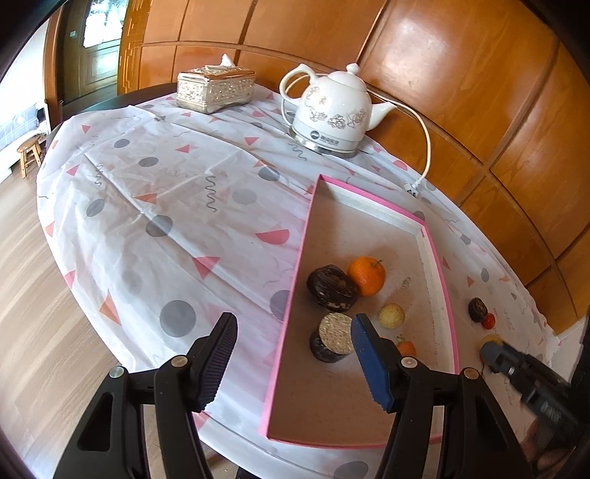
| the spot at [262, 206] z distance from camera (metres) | 0.265 |
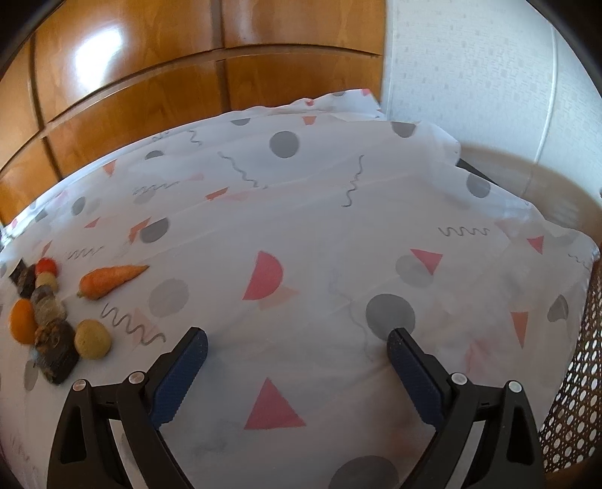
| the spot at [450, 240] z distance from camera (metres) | 0.165 |
